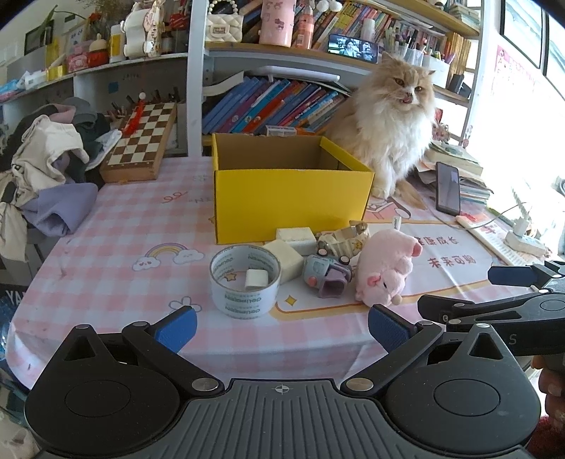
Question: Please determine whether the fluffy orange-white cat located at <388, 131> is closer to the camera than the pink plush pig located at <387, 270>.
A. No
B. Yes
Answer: A.

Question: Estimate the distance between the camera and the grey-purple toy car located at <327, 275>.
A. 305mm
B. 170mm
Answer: A.

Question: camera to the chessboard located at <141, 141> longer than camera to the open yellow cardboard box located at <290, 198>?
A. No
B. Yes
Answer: B.

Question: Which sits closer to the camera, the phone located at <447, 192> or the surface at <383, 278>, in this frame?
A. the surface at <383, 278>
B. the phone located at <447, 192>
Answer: A.

